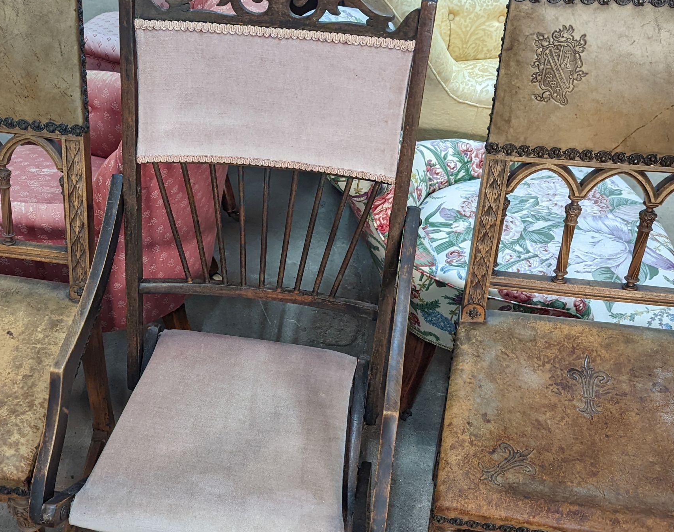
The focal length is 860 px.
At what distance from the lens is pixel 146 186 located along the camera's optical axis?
1804 mm

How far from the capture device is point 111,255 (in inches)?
61.8

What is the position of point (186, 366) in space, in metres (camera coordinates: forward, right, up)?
(1.66, -0.29, -0.20)

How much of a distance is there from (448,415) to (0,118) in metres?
1.01

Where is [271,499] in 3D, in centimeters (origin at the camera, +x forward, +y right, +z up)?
(141, -11, -38)

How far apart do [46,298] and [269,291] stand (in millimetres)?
467

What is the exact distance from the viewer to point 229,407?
1.58 metres

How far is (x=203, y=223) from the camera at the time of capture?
1994 mm

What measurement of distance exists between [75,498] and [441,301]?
3.15 ft

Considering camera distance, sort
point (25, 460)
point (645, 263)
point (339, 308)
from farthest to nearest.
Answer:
point (645, 263) → point (339, 308) → point (25, 460)

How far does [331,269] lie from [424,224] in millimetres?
640

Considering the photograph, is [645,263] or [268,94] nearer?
[268,94]

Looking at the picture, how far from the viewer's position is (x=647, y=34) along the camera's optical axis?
4.96 ft

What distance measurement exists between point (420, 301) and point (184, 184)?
634mm

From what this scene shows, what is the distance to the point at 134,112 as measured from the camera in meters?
1.56

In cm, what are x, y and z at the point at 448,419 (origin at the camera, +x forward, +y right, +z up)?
(156, 20, -28)

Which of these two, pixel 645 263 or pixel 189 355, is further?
pixel 645 263

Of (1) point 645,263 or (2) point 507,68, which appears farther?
(1) point 645,263

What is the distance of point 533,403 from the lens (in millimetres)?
1603

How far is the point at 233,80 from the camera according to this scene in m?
1.54

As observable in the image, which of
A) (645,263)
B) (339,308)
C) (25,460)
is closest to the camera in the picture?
(25,460)

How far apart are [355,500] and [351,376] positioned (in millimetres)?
244

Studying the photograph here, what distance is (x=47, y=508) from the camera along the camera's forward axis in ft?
4.58
